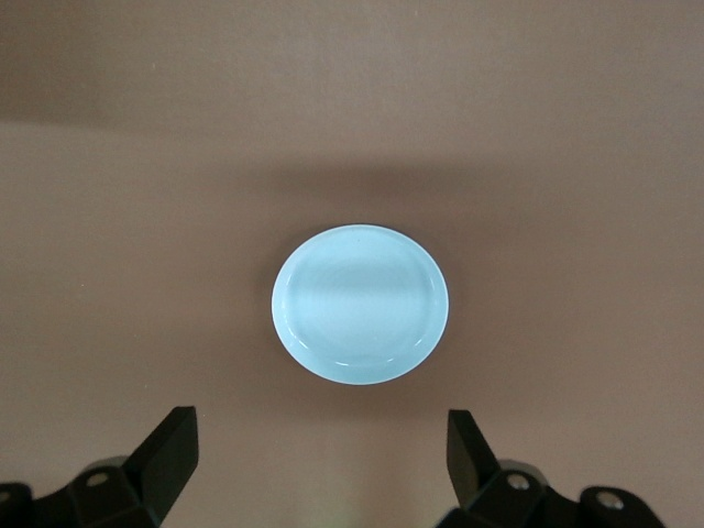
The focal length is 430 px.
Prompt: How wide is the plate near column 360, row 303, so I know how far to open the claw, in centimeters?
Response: 18.5

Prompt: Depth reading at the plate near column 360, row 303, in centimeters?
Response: 45.9

